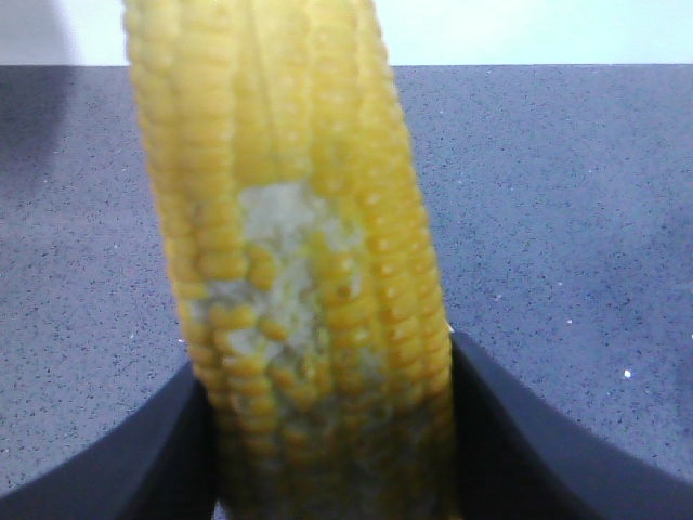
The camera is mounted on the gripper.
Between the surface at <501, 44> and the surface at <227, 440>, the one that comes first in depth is the surface at <227, 440>.
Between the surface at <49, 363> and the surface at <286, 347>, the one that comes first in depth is the surface at <286, 347>.
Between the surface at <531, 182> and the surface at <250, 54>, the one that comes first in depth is the surface at <250, 54>.
